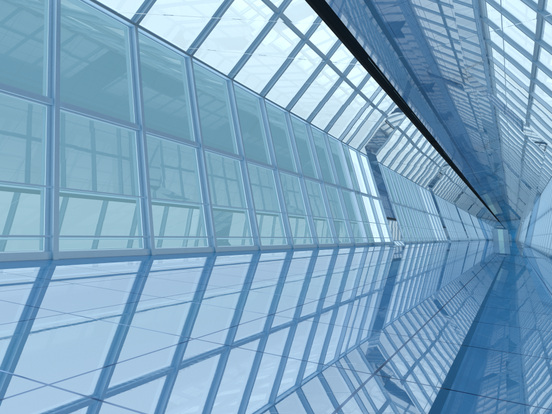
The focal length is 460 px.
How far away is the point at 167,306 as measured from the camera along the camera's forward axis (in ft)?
12.5

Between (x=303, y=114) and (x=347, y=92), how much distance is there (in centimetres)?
532

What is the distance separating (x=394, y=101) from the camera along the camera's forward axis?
1097 centimetres

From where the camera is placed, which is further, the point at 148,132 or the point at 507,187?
the point at 507,187

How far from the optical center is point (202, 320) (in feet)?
11.3

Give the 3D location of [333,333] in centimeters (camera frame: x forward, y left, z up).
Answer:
(330, -36, -76)

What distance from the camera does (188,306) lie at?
153 inches

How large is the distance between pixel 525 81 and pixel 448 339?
9140 mm

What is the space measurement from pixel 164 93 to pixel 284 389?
4747cm

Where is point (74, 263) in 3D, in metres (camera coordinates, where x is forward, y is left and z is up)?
(6.32, 2.54, -0.67)

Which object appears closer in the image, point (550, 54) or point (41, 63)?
point (550, 54)

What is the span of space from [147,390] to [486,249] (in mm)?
27453

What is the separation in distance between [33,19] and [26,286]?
192ft

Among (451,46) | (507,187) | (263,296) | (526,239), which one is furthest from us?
(507,187)

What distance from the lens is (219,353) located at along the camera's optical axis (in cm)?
265

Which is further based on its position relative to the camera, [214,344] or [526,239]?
[526,239]

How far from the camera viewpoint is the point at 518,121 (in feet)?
46.5

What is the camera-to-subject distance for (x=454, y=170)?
23.2m

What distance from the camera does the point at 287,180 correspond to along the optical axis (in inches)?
1432

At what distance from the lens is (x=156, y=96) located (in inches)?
1852

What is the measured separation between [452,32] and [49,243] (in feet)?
22.7

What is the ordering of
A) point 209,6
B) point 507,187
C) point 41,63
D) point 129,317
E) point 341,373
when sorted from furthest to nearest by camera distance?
point 41,63 → point 507,187 → point 209,6 → point 129,317 → point 341,373

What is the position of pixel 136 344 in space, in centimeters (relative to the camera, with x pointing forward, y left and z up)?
(272, 73, -67)
